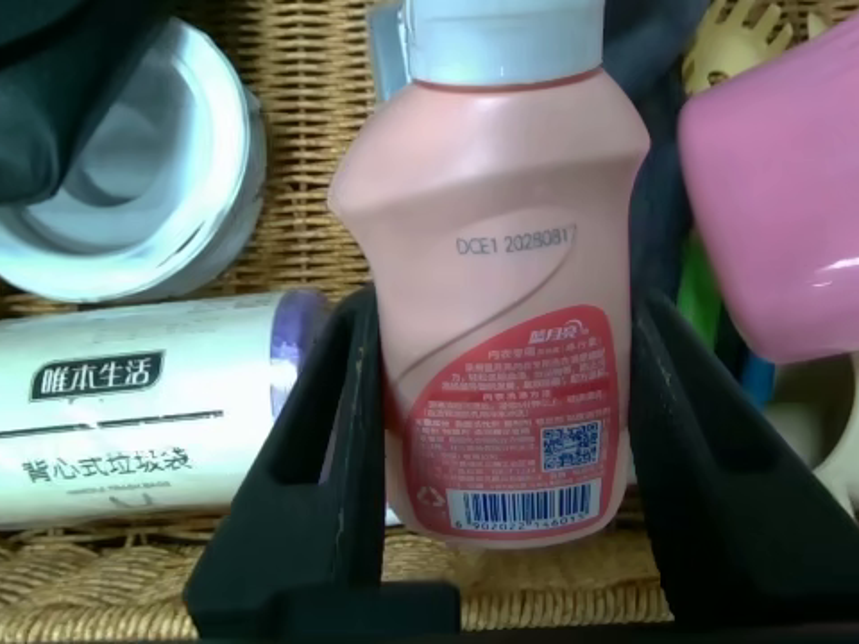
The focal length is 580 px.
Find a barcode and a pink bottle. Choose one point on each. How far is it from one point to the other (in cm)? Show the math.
Barcode: at (541, 508), depth ≈ 9.9 cm
Pink bottle: at (482, 190), depth ≈ 8.3 cm
Difference across the image ≈ 5.2 cm
Depth difference = 9.9 − 8.3 = 1.6 cm
Distance = √(difference across the image² + depth difference²) = √(5.2² + 1.6²) = 5.4 cm
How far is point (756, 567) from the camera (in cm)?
6.7
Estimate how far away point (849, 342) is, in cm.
14.0
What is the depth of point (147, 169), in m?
0.202
